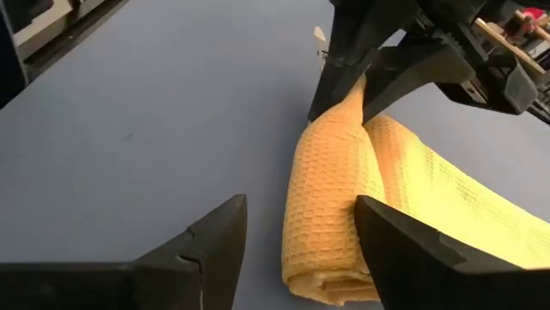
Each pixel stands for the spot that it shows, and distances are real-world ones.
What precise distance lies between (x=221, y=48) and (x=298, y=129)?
72 millimetres

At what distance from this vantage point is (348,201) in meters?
0.112

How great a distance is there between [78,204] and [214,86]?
0.090 m

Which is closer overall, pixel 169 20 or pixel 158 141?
pixel 158 141

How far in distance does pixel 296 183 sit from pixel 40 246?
90 mm

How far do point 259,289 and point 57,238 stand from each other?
70 millimetres

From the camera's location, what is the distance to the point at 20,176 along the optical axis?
88 millimetres

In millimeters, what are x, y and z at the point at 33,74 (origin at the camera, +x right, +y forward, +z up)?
(-96, 109, 32)

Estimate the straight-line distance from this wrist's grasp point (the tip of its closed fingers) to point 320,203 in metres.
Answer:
0.009

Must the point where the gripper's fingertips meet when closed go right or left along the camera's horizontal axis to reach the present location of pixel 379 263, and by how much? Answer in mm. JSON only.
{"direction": "right", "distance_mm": 21}

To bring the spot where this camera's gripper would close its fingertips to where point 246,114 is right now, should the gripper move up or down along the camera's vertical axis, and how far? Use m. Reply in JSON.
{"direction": "up", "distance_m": 0.042}

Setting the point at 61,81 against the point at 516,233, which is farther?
the point at 516,233

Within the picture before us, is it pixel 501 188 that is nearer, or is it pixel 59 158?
pixel 59 158

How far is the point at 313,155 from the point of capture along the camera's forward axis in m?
0.129

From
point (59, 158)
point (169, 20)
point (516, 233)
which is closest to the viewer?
point (59, 158)

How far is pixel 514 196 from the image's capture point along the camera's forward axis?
0.276 m

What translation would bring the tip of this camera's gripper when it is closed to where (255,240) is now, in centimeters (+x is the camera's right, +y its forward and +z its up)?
(-1.9, 0.8, -1.7)

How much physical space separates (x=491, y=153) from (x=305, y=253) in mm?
314

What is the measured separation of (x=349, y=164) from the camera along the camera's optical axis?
0.402 ft

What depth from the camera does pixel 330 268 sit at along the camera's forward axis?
0.330 feet

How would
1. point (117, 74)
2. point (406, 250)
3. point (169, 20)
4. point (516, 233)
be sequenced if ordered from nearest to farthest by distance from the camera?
1. point (406, 250)
2. point (117, 74)
3. point (169, 20)
4. point (516, 233)

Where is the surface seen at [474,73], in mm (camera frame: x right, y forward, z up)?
(127, 175, 53)

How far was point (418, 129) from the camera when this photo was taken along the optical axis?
25.3 cm

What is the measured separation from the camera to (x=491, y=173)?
280mm

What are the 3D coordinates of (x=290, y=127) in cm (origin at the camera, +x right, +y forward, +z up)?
(0.9, 16.9, 1.8)

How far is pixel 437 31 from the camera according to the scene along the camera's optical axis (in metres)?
0.161

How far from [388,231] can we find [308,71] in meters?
0.161
